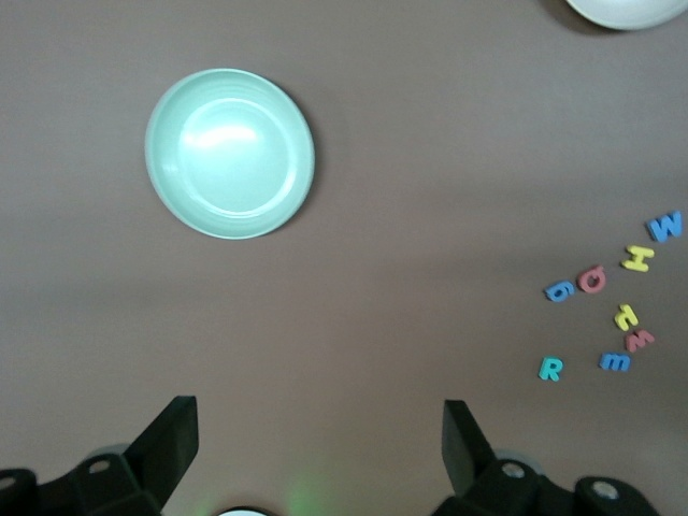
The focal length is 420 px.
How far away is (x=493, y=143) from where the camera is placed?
51.6 cm

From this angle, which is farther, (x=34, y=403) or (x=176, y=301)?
(x=34, y=403)

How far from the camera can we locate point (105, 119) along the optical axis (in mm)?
511

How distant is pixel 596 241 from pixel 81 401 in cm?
76.6

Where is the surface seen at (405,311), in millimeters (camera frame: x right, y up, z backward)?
(80, -67, -575)

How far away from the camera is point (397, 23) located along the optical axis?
0.482 m

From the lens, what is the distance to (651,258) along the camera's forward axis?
55.4 centimetres

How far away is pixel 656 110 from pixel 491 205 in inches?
8.83

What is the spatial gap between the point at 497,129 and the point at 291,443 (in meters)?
0.529

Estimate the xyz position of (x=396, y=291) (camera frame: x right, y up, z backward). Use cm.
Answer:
(6.6, -4.0, -56.8)

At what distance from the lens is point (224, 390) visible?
1.997ft

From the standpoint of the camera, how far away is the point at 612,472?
2.110 ft

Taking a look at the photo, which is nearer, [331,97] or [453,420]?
[453,420]

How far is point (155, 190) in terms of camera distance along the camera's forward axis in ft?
1.752

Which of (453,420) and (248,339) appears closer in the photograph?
(453,420)

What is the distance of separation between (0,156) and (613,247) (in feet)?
2.631

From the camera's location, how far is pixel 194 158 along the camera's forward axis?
1.699 feet

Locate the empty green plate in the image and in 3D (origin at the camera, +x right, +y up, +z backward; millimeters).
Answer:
(231, 154), at (-144, 135, -516)
